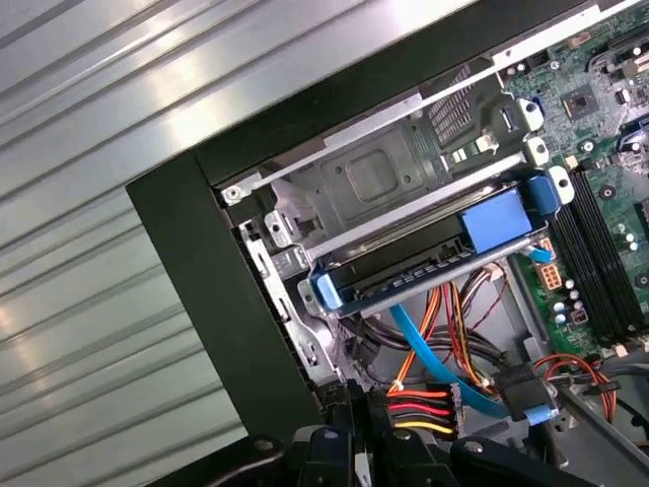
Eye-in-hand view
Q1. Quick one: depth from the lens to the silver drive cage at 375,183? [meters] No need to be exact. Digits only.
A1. 0.33

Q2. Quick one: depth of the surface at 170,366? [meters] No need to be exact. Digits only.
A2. 0.37

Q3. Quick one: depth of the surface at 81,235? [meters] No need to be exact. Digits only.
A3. 0.36

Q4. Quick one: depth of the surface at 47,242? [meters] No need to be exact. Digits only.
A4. 0.37

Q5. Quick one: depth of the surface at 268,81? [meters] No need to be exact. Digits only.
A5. 0.34

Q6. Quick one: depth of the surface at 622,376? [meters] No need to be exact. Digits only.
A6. 0.33

